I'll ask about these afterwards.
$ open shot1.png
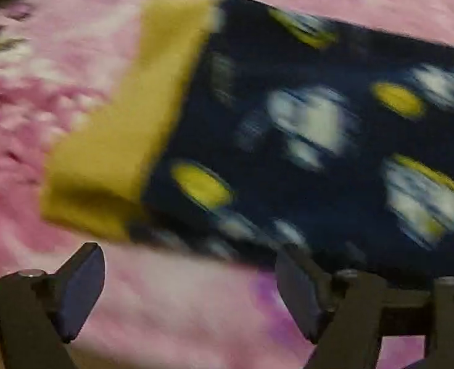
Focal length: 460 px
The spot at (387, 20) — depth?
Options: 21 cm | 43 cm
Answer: 43 cm
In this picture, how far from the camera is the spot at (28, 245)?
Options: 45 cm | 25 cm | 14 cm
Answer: 25 cm
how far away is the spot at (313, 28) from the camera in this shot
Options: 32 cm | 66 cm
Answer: 32 cm
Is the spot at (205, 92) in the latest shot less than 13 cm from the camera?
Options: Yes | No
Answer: No
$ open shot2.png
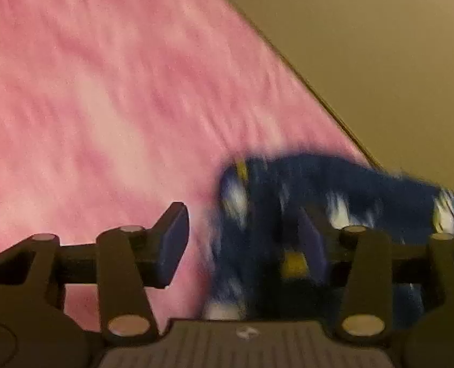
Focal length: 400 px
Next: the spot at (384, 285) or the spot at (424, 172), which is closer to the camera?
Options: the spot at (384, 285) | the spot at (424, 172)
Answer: the spot at (384, 285)
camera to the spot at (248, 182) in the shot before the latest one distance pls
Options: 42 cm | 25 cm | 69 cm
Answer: 25 cm
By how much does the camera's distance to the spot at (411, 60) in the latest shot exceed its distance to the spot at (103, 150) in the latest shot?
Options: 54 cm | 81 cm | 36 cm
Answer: 81 cm
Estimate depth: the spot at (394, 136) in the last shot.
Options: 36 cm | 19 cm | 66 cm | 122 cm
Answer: 122 cm
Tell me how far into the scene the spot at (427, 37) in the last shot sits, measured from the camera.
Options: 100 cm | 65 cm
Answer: 100 cm
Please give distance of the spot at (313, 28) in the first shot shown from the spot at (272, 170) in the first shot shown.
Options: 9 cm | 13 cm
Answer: 13 cm
